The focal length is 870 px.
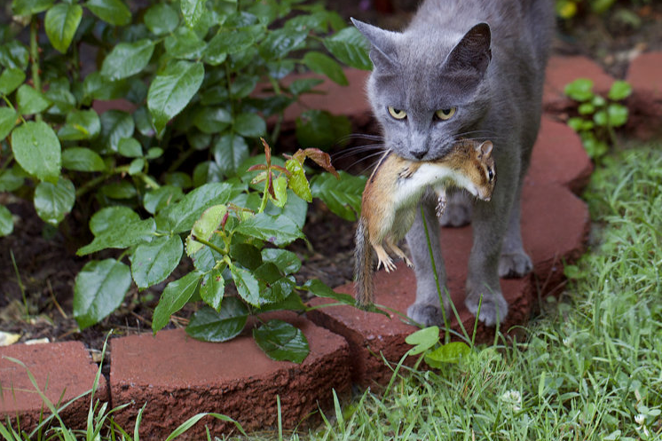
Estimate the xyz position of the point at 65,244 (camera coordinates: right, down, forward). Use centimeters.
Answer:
(-85, 8, 277)

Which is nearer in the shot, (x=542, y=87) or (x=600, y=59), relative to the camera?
(x=542, y=87)

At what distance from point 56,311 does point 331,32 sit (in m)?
1.67

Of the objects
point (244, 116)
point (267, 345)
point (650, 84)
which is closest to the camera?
point (267, 345)

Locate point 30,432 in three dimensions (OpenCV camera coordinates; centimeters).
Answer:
(-73, 51, 209)

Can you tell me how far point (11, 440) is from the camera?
6.58 feet

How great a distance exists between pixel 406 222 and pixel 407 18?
208 cm

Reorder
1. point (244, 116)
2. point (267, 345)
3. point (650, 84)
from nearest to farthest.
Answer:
point (267, 345) → point (244, 116) → point (650, 84)

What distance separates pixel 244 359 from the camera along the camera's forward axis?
7.10 feet

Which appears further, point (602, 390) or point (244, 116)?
point (244, 116)

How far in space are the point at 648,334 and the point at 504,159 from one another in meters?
0.62

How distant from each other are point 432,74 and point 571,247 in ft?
2.90

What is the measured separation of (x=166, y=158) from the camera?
2.84 m

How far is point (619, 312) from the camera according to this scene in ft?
8.05

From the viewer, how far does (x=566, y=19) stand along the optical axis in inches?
159

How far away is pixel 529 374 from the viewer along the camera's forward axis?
2.27 m

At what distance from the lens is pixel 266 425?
86.4 inches

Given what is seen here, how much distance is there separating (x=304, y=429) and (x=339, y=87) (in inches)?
58.7

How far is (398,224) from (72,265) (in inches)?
47.2

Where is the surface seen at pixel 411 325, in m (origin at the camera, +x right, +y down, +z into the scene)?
(0.21, 0.28, 2.33)

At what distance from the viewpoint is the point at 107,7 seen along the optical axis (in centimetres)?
242

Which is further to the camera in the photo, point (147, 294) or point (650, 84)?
point (650, 84)

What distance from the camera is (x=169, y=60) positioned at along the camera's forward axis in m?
2.37
